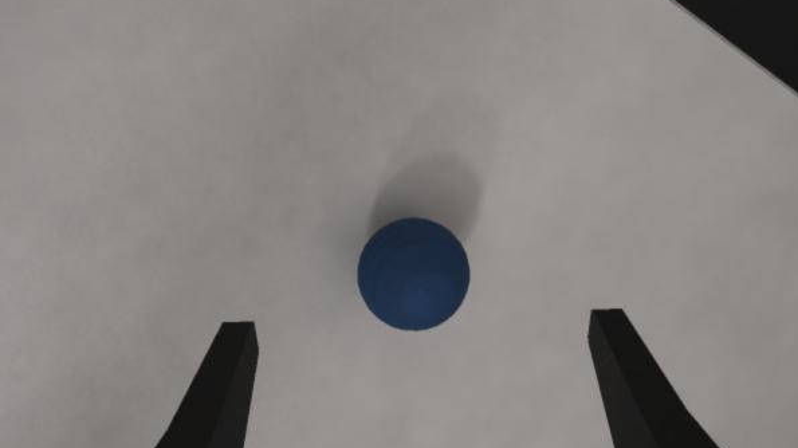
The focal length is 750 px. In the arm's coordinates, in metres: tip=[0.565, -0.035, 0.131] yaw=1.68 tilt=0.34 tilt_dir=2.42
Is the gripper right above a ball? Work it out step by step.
Ball: pixel (413, 274)
Going straight down, the gripper lands at: (329, 171)
Offset right in the picture ~ 0.020 m
Offset up in the picture ~ -0.027 m
Picture right, in the arm's axes = (cos(yaw), sin(yaw)) = (cos(1.68), sin(1.68)) = (-0.109, 0.994)
Picture up, in the arm's axes = (-sin(yaw), cos(yaw)) = (-0.994, -0.109)
Move = offset right * picture right + offset up * picture up = 0.020 * (-0.109, 0.994) + (-0.027) * (-0.994, -0.109) = (0.025, 0.023) m
Goal = tip + move = (0.565, -0.035) + (0.025, 0.023) = (0.590, -0.012) m
Length of the move = sqrt(0.025**2 + 0.023**2) = 0.034 m
Lined up (within 0.02 m)? 0.034 >= 0.02, so no
